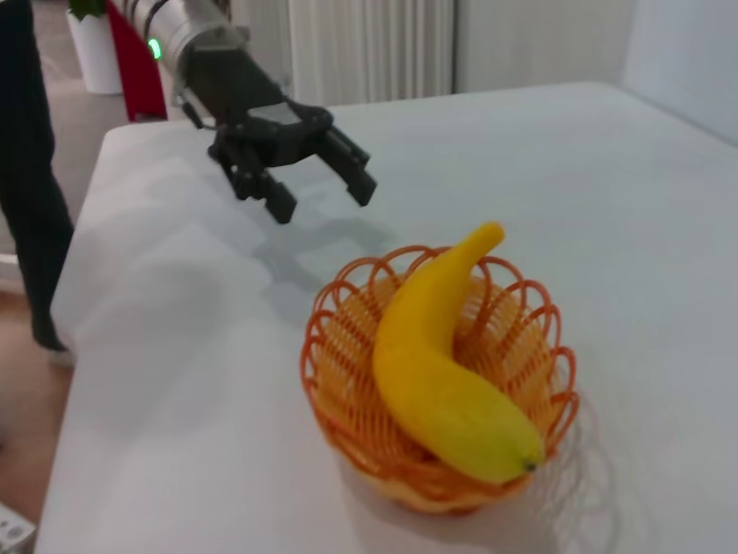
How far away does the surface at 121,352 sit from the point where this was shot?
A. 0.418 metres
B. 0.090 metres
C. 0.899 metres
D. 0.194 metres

A.

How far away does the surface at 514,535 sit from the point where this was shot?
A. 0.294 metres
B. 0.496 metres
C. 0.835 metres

A.

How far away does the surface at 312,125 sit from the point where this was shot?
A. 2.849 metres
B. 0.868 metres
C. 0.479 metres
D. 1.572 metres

C.

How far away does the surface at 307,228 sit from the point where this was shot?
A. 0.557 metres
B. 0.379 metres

A.

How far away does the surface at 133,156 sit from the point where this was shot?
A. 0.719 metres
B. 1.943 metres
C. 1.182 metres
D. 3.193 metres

A.

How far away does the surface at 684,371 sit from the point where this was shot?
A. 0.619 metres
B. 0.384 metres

B.

